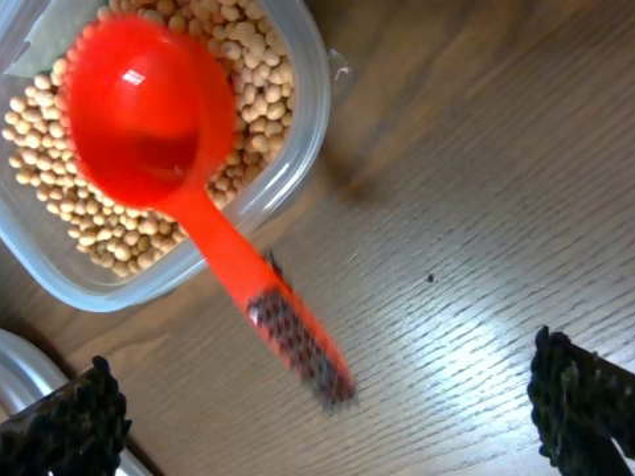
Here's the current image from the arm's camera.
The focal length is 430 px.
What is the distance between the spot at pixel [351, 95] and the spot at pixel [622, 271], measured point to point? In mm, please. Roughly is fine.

142 mm

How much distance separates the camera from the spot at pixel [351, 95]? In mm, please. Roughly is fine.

197 mm

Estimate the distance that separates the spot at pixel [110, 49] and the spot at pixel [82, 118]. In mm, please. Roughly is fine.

28 mm

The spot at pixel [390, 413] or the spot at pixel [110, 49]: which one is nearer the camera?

The spot at pixel [110, 49]

